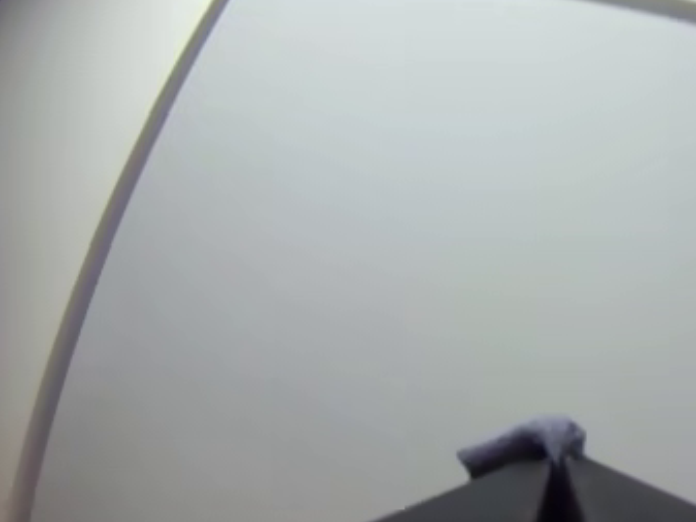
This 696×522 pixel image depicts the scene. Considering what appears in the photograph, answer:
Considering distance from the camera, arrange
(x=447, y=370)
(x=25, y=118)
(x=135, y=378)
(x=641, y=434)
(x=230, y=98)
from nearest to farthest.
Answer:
(x=641, y=434) < (x=447, y=370) < (x=135, y=378) < (x=230, y=98) < (x=25, y=118)

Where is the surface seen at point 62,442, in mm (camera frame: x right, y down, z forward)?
(-308, 180, 691)

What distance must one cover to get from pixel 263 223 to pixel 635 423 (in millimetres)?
388

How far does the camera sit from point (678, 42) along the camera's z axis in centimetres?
62.0

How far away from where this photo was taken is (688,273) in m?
0.55

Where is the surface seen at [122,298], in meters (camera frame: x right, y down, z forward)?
(-0.238, 0.036, 0.719)

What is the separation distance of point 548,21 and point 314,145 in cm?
26.4

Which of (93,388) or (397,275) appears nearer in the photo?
(397,275)

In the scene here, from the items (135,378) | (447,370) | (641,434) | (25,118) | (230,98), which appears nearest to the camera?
(641,434)

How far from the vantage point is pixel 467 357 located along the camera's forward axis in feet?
1.91

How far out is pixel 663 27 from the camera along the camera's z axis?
0.63m

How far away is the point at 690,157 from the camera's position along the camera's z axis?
57.8cm

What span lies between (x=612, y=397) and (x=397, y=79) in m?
0.37

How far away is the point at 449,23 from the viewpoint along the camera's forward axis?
0.71 meters

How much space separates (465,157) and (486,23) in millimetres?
158

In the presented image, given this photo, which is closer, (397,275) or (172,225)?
(397,275)

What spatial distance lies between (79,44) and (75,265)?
1.048 ft

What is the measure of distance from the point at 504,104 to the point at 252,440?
38.7 centimetres

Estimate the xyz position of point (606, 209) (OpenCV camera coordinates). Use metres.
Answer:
(0.222, -0.046, 0.587)

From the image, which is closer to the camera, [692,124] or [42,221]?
[692,124]

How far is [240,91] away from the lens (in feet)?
2.49

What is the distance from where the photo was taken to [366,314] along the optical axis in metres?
0.62

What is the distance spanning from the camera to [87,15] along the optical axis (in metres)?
0.90
